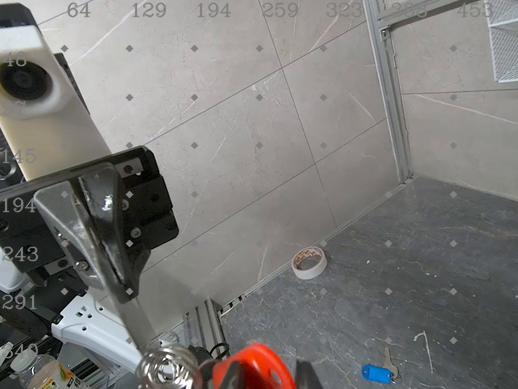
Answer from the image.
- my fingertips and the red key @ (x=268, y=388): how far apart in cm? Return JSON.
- {"result_cm": 0.8}
